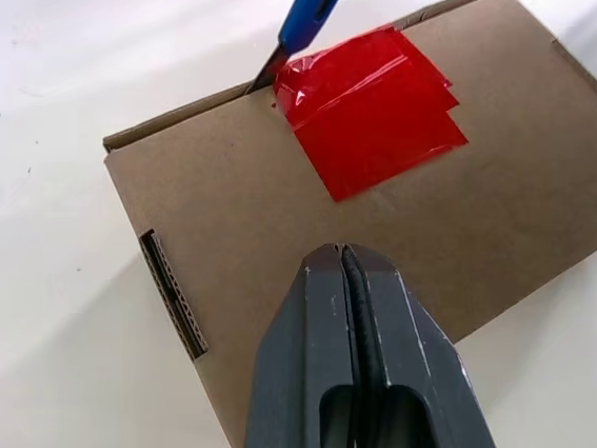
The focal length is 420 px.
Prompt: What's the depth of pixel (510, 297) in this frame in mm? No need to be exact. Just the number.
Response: 101

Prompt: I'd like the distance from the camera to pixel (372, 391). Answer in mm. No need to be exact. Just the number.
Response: 58

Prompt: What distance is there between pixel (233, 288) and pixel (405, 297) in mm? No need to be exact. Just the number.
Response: 48

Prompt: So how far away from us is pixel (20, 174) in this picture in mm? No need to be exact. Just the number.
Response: 179

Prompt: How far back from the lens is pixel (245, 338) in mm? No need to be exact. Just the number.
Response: 99

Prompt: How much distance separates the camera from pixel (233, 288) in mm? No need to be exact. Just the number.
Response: 104

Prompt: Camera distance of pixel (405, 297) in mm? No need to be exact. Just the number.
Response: 70

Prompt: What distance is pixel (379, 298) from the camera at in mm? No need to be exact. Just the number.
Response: 69

